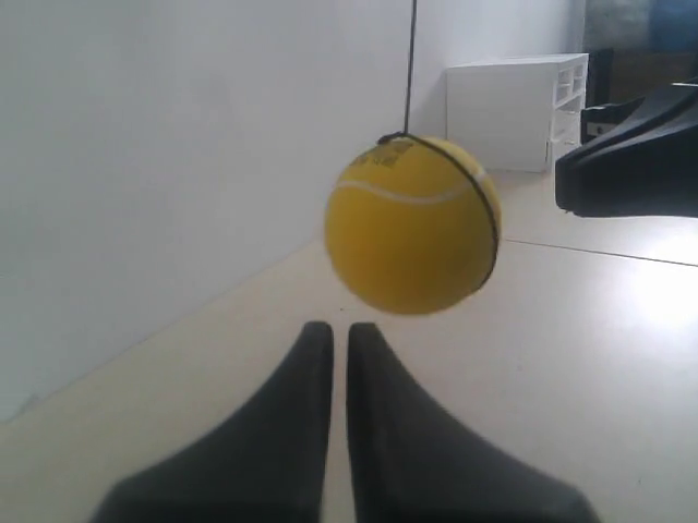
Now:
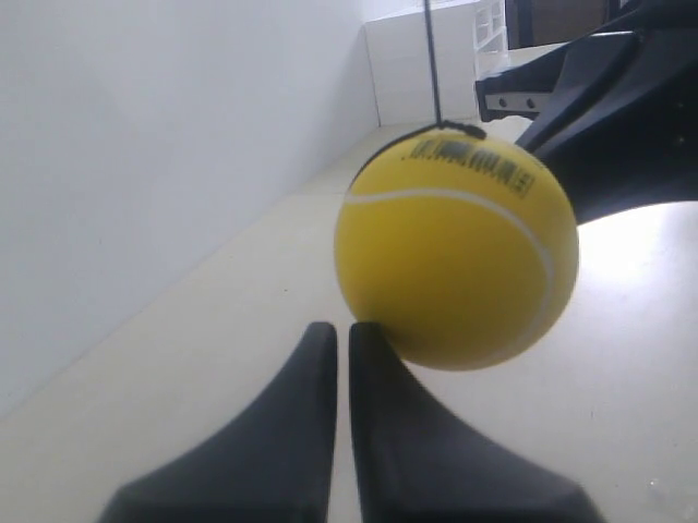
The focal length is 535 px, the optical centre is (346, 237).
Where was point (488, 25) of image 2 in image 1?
[568, 86]
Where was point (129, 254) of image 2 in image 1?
[203, 254]
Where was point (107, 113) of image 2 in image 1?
[207, 123]
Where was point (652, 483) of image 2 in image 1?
out of view
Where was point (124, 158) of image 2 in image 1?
[215, 166]
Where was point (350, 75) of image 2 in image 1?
[426, 116]
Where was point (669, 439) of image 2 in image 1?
out of view
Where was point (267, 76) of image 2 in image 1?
[350, 108]
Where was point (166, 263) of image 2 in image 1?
[233, 267]
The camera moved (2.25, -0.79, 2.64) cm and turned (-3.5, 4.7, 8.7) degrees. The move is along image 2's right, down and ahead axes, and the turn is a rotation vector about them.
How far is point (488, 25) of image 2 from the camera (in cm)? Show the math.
Match in image 1: (568, 86)
Lens distortion: small
With the camera's turn undone = (568, 86) rotated by (3.5, -4.7, -8.7) degrees = (495, 26)
Disparity in x = 495 - 488 = 7 px, too small to triangulate
Depth by eye ~ 119.2 cm
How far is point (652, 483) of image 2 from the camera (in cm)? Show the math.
Match in image 1: out of view, so can't triangulate
Depth by eye ~ 32.4 cm
